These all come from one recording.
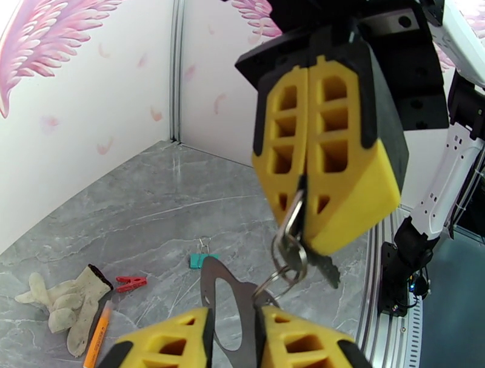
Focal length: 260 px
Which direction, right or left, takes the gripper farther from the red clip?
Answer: right
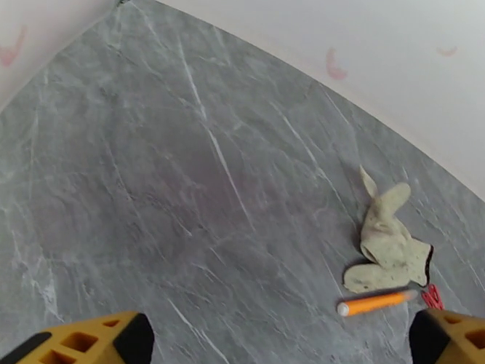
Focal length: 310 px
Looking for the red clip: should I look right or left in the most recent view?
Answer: right
